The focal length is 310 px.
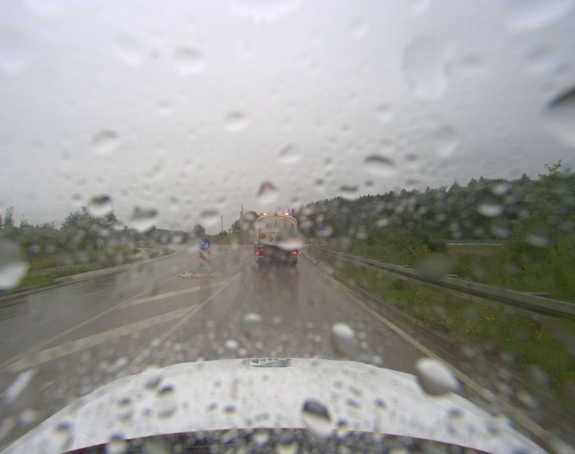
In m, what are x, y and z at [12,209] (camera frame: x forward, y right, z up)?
(17.12, -16.61, 1.04)

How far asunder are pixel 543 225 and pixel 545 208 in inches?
41.1

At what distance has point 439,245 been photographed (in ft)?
132

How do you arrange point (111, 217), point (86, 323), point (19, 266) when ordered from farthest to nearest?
point (111, 217)
point (19, 266)
point (86, 323)

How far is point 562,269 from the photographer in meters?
6.26

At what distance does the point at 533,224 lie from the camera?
10.1 metres

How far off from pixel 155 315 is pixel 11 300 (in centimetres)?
754

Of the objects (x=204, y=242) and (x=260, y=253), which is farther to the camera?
(x=260, y=253)

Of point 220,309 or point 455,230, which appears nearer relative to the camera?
point 220,309

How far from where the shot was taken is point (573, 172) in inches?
384

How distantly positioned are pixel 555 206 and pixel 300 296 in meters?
10.7

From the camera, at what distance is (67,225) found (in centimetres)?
4639

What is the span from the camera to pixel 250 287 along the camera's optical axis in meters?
13.8

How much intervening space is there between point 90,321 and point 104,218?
105ft

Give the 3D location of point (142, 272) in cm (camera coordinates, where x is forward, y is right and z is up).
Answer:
(1273, -636, -197)

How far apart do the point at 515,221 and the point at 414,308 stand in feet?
22.3

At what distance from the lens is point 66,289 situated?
1320cm

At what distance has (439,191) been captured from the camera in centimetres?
7320

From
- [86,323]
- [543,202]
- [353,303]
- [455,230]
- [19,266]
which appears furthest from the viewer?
[455,230]

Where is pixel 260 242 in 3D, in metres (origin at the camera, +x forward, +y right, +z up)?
(17.03, -1.57, -0.87)

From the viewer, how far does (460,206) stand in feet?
229

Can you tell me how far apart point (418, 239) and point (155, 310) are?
34.6 meters

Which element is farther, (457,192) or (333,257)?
(457,192)
